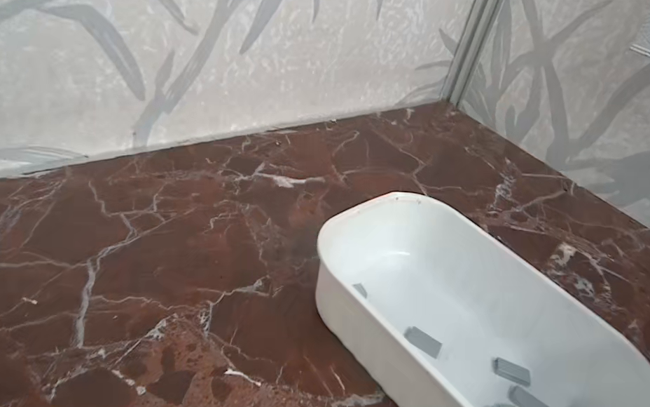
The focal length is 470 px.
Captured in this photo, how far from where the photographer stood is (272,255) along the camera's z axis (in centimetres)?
44.9

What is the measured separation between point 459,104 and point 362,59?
276 millimetres

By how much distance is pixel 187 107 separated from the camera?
575mm

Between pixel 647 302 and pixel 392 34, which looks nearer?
pixel 647 302

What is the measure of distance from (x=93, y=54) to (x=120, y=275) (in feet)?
0.755

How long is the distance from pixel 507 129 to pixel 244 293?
645 millimetres

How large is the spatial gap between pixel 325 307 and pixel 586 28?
0.629 meters

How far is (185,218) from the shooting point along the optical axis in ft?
1.498

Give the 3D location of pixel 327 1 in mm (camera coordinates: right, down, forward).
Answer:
(2, -259, 630)

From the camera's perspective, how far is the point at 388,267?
0.476 m

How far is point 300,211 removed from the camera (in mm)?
510

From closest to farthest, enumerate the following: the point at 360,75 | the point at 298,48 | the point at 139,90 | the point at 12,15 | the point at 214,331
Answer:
the point at 214,331 → the point at 12,15 → the point at 139,90 → the point at 298,48 → the point at 360,75

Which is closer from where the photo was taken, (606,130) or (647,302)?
(647,302)

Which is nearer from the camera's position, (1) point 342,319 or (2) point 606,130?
(1) point 342,319

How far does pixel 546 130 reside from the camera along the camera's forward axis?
32.28 inches

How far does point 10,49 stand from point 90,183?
0.451ft

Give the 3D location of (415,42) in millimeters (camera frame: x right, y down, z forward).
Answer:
(150, -256, 794)

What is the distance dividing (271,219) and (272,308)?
0.112 meters

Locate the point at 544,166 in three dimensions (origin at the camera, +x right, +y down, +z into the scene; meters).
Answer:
(0.335, -0.055, 0.747)

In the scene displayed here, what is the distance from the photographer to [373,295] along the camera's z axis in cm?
44.0

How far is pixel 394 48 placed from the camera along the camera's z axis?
769mm

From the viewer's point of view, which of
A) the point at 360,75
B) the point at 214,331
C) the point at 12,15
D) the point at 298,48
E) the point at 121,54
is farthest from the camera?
the point at 360,75

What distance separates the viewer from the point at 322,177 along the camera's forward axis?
57.2 centimetres
